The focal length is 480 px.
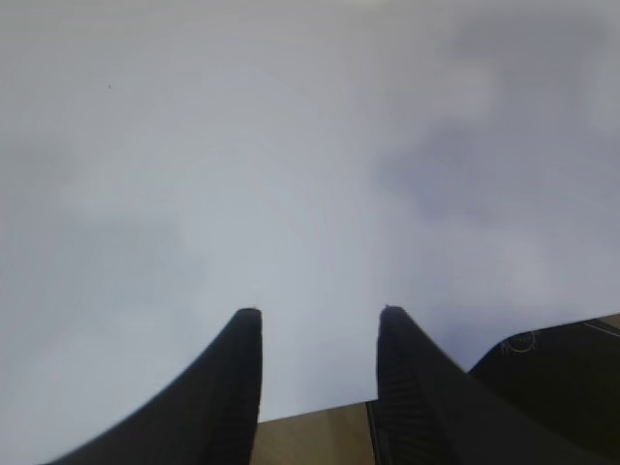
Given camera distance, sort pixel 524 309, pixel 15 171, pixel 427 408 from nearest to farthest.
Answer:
pixel 427 408, pixel 524 309, pixel 15 171

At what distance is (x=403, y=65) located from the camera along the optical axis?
1.158 ft

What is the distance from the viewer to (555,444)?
0.065m

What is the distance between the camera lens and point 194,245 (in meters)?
0.345

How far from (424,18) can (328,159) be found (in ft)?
0.419

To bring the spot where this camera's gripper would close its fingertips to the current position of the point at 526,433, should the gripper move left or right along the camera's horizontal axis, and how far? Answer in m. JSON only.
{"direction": "right", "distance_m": 0.028}

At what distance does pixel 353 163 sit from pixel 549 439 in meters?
0.288

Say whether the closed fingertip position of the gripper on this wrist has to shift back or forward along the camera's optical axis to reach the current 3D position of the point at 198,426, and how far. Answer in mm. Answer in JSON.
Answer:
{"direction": "back", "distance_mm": 51}

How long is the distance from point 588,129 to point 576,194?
0.047m

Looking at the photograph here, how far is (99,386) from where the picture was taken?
0.335 meters

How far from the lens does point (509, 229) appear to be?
33.2cm

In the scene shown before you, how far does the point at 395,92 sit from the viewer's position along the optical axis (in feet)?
1.150

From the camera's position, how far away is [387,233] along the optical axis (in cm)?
33.7

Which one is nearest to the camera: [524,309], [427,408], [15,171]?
[427,408]

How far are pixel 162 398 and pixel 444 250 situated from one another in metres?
0.280

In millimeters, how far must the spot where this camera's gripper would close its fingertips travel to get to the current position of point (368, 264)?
218

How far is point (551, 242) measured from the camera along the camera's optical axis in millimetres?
329

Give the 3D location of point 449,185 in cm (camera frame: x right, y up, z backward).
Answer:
(9.8, 2.2, -33.9)

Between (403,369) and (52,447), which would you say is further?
(52,447)

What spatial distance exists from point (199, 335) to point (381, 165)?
6.98 inches

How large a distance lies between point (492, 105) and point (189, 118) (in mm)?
222

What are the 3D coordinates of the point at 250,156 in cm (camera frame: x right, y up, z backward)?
(-4.4, 4.4, -35.2)

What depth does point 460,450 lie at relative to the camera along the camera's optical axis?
63 mm

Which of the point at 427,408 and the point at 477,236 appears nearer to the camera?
the point at 427,408

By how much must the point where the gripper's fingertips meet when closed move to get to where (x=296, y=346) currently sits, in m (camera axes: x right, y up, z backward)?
(-0.011, -0.058, -0.210)

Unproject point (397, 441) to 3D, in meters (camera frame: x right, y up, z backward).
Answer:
(0.018, -0.046, -0.099)

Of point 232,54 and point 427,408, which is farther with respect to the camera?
point 232,54
